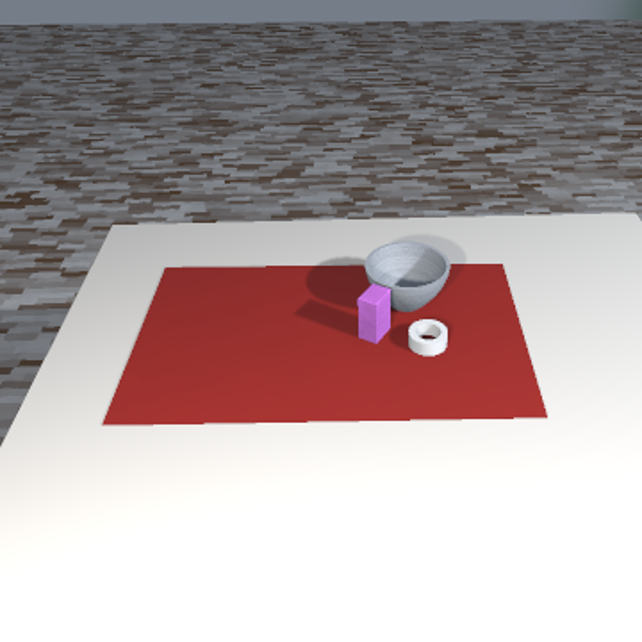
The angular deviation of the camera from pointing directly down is 51 degrees.
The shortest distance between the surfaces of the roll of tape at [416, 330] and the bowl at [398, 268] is 0.9 inches.
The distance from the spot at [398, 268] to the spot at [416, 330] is 4.7 inches.
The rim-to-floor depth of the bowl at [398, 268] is 2.3 inches.
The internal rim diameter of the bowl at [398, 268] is 4.0 inches.
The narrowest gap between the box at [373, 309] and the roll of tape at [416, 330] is 1.2 inches.
